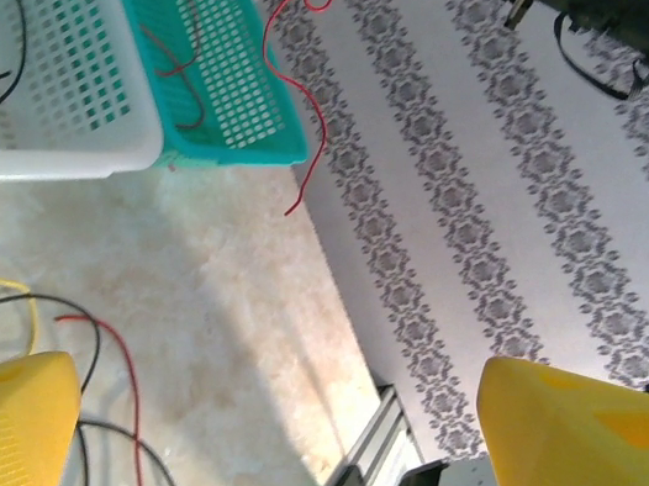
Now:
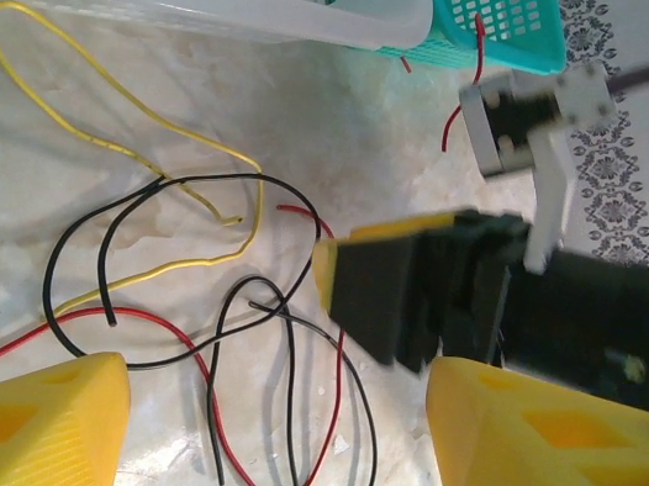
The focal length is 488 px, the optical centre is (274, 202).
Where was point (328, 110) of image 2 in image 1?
[103, 222]
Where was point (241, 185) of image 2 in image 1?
[12, 307]
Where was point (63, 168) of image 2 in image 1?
out of view
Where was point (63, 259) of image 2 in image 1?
out of view
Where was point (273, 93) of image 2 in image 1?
[41, 216]
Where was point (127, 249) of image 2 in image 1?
out of view
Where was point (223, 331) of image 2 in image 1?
hidden
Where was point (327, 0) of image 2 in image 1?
[78, 133]
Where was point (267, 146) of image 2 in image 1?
[38, 265]
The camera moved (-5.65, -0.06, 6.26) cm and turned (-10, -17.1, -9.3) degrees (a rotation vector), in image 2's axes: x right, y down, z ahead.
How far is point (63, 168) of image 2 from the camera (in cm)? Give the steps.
Match in image 1: out of view, so can't triangulate
Depth ≈ 23.4 cm
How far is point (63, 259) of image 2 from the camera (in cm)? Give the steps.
Match in image 1: out of view, so can't triangulate
Depth ≈ 22.9 cm
